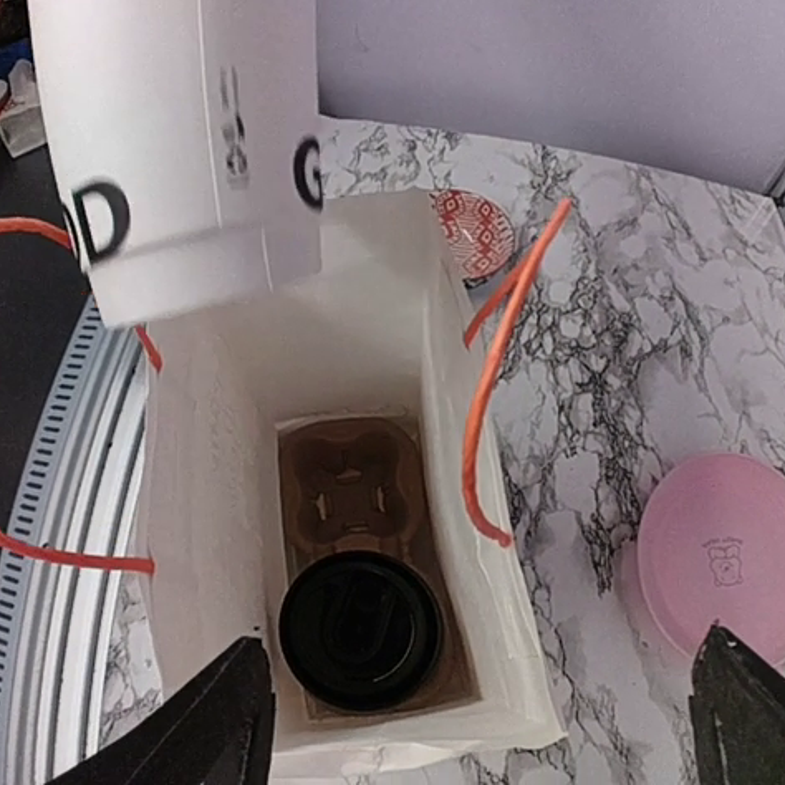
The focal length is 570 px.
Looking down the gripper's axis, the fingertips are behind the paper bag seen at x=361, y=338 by 24 centimetres.
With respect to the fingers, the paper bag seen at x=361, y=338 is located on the left.
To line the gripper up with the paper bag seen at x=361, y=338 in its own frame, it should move 7 centimetres to the left and 3 centimetres down.
